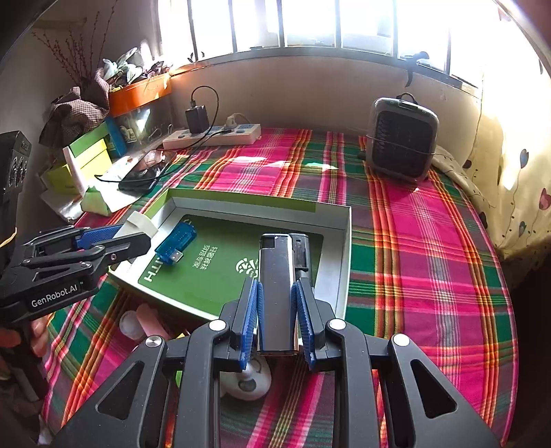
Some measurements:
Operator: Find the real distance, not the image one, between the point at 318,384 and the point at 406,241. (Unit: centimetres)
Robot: about 19.0 centimetres
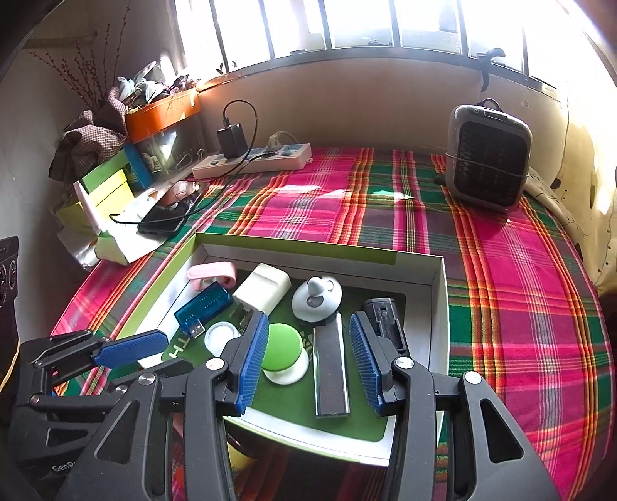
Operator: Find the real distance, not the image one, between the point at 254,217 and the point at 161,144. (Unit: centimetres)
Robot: about 42.2 centimetres
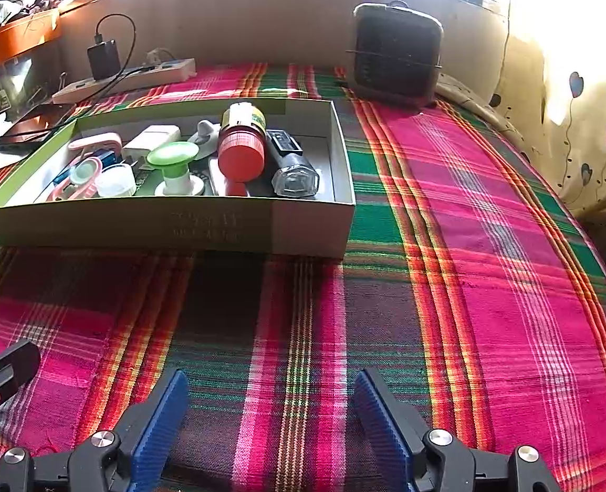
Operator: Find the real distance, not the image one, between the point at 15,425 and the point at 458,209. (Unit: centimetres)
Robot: about 29.8 centimetres
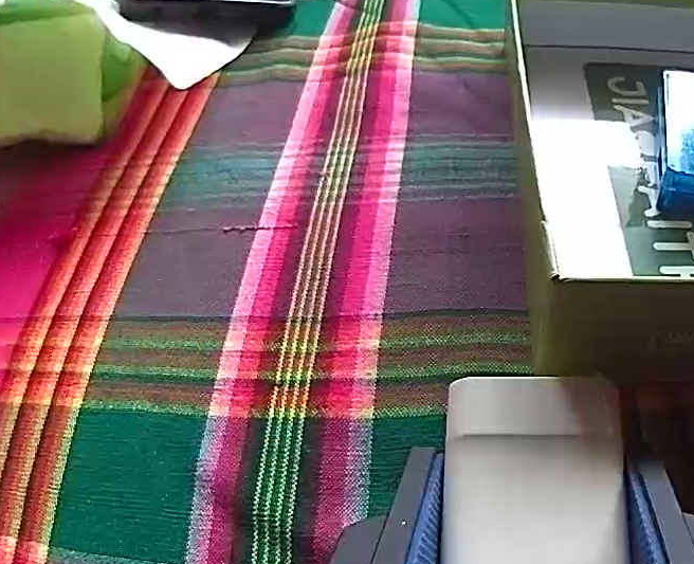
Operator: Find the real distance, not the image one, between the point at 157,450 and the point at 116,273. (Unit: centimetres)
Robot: about 6.0 centimetres
